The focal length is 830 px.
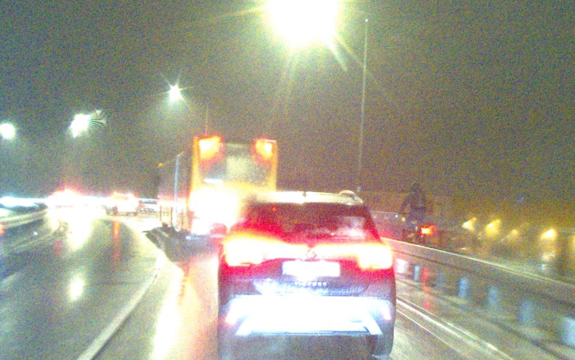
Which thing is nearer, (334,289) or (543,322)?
(334,289)

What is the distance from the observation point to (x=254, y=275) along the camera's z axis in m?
7.07

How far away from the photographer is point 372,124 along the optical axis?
23.7ft

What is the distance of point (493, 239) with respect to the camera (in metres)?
18.9

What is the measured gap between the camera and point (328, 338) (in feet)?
22.9

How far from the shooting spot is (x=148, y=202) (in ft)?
188

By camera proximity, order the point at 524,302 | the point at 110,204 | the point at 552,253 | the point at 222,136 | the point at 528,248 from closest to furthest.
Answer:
the point at 524,302 → the point at 552,253 → the point at 528,248 → the point at 222,136 → the point at 110,204

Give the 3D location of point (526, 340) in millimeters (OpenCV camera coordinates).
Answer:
(2434, 1554, 8356)

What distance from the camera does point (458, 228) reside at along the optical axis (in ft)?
69.4

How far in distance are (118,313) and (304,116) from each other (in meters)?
4.72

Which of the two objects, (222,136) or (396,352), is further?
(222,136)

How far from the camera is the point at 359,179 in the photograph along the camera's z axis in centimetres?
717

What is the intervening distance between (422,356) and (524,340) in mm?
1417

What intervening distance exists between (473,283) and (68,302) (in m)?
5.91

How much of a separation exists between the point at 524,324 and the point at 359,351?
3.05 meters

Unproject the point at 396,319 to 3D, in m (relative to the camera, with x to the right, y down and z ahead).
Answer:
(0.93, 1.14, 7.07)

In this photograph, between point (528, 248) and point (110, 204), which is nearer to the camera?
point (528, 248)

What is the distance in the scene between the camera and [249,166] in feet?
76.0

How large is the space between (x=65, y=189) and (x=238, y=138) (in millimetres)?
53975

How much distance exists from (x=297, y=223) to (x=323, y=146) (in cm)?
67

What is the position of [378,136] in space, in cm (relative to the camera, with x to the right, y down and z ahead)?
(77, -35, 701)

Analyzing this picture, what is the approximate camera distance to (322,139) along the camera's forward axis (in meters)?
7.10

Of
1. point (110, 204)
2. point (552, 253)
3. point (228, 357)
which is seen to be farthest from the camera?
point (110, 204)
